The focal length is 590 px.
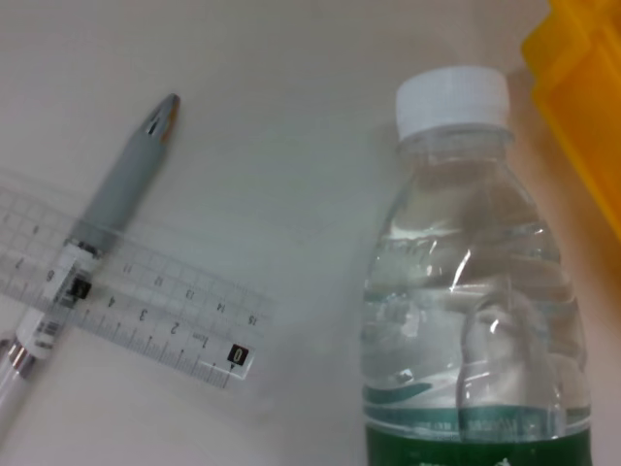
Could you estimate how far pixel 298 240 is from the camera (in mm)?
192

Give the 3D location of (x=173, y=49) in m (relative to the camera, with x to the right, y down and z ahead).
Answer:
(-0.048, -0.061, 0.196)

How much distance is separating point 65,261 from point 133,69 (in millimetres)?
66

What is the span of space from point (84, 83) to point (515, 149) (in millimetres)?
145

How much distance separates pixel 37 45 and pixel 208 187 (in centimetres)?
7.2

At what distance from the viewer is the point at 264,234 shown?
0.191m

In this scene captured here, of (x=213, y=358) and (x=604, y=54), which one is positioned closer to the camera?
(x=604, y=54)

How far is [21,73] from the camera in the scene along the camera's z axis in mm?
190

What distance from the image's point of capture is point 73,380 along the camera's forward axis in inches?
7.02

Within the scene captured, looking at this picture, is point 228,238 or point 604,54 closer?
point 604,54

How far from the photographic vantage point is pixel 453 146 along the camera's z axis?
16.6cm

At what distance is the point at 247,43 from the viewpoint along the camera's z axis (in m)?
0.199

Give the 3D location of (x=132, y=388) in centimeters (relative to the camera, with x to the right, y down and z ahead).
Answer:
(-5.6, 4.7, 18.0)

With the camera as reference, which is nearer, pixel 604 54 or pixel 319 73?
pixel 604 54

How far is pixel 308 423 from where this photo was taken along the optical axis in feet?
0.603

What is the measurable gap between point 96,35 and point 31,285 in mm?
84

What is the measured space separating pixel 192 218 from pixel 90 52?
6.4 centimetres

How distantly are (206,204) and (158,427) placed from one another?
0.070 meters

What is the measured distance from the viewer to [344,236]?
0.193 m

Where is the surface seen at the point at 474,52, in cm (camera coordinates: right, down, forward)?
(5.5, -6.4, 20.7)

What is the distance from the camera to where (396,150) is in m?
0.199
